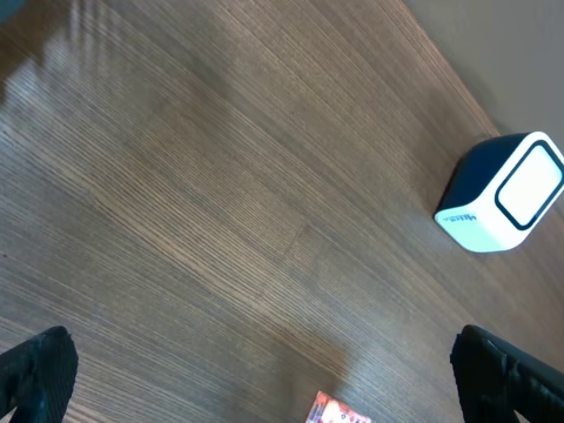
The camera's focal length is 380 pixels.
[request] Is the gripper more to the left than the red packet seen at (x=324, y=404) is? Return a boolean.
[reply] true
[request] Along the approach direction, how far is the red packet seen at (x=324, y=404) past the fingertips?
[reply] 17.5 centimetres
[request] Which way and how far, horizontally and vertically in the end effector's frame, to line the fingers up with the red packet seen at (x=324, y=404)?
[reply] right by 5.6 centimetres, down by 25.4 centimetres
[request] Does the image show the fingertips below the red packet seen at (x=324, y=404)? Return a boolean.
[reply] false
